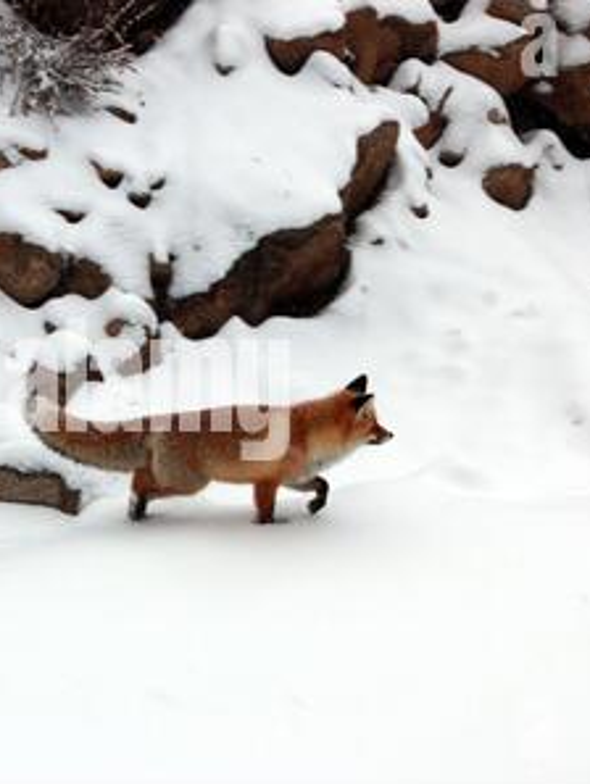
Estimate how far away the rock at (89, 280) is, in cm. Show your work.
Edge pixels: (60, 280), (112, 280)
Real size: about 35.0 cm
Apparent size = 112 - 60 = 52 px
Focal length: about 1040 px
Depth = focal length * real size / apparent size = 1040 * 35.0 / 52 = 700.0 cm
